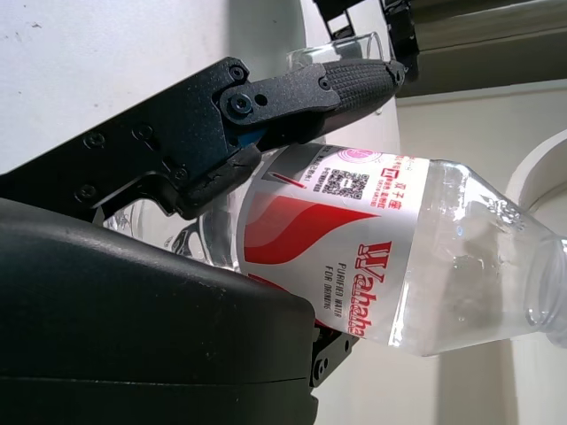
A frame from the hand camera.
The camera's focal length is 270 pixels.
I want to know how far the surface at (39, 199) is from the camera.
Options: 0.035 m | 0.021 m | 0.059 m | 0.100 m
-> 0.059 m
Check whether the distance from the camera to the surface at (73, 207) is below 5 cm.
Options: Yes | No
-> No
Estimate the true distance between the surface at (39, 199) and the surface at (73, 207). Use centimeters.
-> 0.7 cm.
